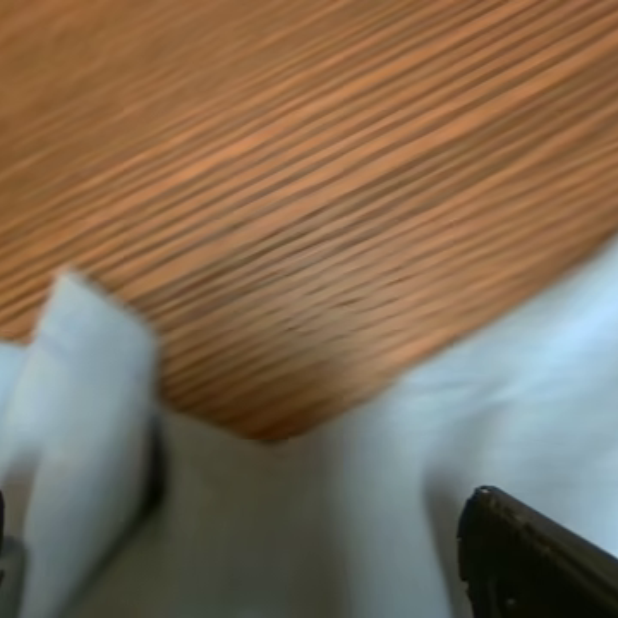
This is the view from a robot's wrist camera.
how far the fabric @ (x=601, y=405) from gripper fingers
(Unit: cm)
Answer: about 9 cm
